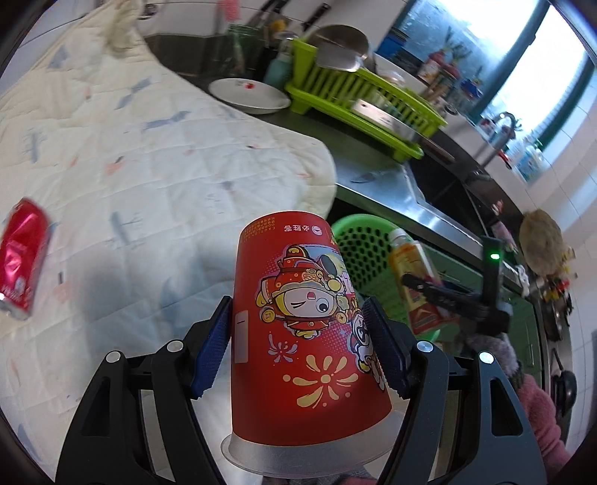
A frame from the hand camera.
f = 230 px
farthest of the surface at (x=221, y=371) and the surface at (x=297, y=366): the surface at (x=221, y=371)
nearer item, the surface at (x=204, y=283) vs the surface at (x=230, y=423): the surface at (x=230, y=423)
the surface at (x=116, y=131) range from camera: 24.5 centimeters
